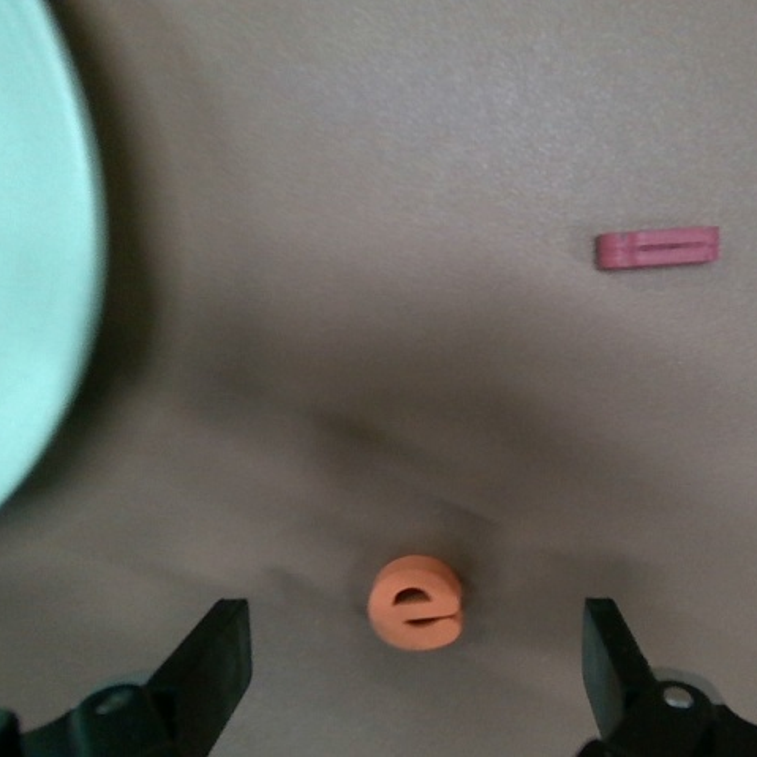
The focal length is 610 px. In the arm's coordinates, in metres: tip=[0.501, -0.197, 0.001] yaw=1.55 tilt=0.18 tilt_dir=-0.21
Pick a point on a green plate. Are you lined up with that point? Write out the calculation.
Green plate: pixel (24, 188)
Where the gripper would land: (418, 603)
Offset right in the image: about -0.091 m
Offset up in the image: about 0.112 m
Image right, in the arm's axes = (cos(yaw), sin(yaw)) = (cos(1.55), sin(1.55)) = (0.021, 1.000)
Image up, in the arm's axes = (-sin(yaw), cos(yaw)) = (-1.000, 0.021)
Move = offset right * image right + offset up * image up = -0.091 * (0.021, 1.000) + 0.112 * (-1.000, 0.021) = (-0.114, -0.089) m
Goal = tip + move = (0.501, -0.197) + (-0.114, -0.089) = (0.387, -0.286) m
Distance to move = sqrt((-0.114)^2 + (-0.089)^2) = 0.145 m
Lined up (within 0.02 m)? 0.145 >= 0.02, so no
